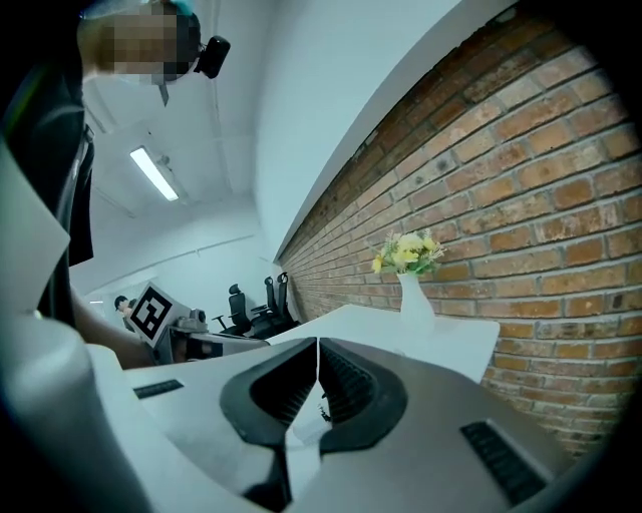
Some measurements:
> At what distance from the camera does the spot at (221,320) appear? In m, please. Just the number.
2.256
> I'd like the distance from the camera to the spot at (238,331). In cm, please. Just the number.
216.1
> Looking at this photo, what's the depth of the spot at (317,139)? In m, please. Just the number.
0.540
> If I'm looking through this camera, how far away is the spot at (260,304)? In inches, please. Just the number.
107.3
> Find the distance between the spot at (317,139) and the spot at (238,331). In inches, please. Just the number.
106.5
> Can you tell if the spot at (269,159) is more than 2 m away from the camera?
no
